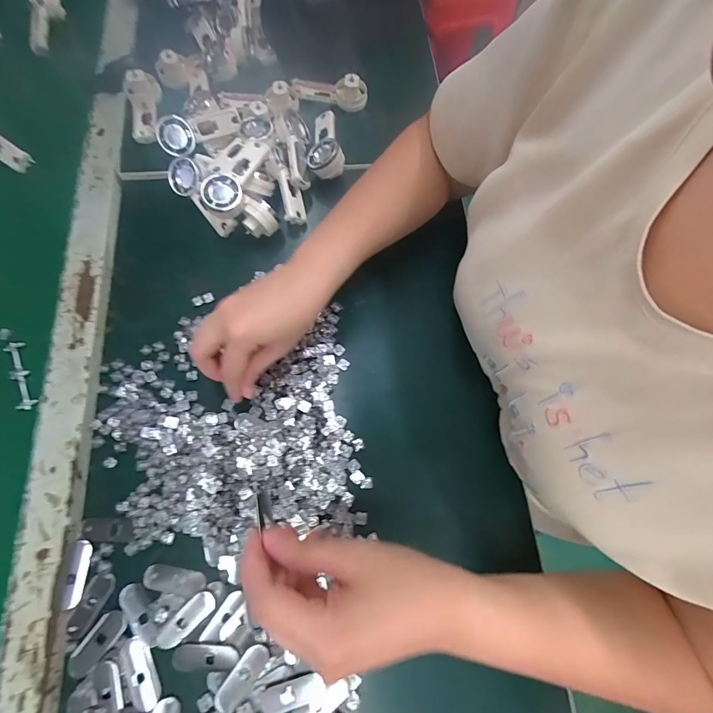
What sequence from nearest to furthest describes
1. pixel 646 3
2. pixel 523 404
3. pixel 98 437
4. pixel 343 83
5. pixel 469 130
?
pixel 646 3
pixel 523 404
pixel 469 130
pixel 98 437
pixel 343 83

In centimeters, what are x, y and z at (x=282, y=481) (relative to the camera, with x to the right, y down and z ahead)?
(-6.6, 11.2, 32.4)

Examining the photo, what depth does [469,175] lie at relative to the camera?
323 millimetres

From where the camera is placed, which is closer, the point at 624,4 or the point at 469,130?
the point at 624,4

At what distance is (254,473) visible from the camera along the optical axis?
1.064 feet

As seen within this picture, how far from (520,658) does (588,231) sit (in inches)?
9.80

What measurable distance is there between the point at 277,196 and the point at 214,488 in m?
0.315

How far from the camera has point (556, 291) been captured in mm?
220

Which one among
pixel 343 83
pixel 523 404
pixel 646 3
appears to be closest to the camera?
pixel 646 3

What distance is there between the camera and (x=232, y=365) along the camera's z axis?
11.13 inches

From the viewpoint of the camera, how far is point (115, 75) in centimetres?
44.2

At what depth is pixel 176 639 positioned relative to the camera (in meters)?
0.292

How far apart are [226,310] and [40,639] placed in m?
0.300

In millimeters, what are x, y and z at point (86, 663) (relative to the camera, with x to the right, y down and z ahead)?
(-211, 240, 284)

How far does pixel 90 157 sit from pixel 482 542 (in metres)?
0.590

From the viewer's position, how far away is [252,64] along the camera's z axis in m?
0.477

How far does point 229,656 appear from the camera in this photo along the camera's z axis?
0.945 feet

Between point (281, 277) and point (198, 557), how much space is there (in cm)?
24.7

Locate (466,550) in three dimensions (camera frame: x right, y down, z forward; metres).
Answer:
(0.097, 0.172, 0.322)

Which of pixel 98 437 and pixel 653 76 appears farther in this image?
pixel 98 437

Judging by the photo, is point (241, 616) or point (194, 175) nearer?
point (241, 616)

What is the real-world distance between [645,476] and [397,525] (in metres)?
0.199

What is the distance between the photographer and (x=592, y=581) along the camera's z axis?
0.275 m
